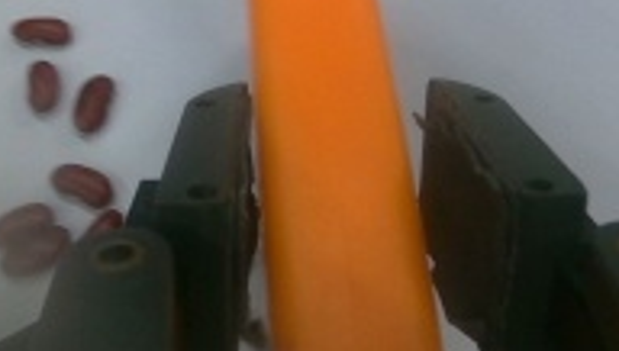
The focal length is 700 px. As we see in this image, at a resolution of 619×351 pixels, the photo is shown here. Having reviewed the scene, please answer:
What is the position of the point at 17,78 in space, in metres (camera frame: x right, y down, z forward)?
(-0.080, -0.026, 0.187)

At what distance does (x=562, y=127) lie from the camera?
0.607 ft

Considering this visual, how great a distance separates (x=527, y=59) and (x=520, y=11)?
1.7 cm

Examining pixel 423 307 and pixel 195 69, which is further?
pixel 195 69

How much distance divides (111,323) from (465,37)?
161 millimetres

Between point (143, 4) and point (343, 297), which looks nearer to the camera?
point (343, 297)

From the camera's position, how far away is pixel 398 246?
0.081m

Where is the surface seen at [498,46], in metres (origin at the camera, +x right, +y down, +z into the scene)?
(0.053, -0.036, 0.196)

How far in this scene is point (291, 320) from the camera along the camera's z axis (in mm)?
79

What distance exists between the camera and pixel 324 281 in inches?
3.11

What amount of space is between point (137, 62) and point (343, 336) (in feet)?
0.435

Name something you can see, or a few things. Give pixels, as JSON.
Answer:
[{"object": "orange handle", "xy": [320, 37]}]

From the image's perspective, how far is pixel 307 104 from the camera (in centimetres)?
8.5

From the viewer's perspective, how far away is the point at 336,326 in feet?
0.254

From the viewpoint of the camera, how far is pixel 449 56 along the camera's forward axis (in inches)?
7.65

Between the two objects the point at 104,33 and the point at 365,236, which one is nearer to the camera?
the point at 365,236

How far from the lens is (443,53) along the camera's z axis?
19.4 centimetres

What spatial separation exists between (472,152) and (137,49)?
0.132m
